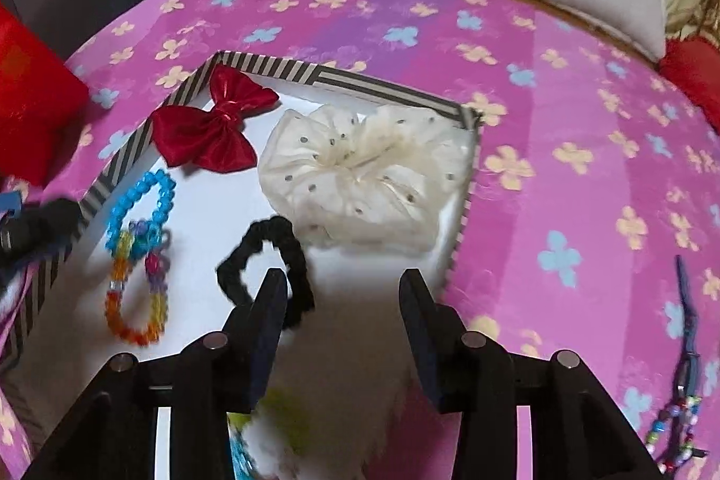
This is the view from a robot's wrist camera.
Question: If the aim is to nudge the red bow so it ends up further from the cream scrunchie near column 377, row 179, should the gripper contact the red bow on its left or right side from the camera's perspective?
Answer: Right.

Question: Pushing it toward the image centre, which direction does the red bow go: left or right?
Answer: Right.

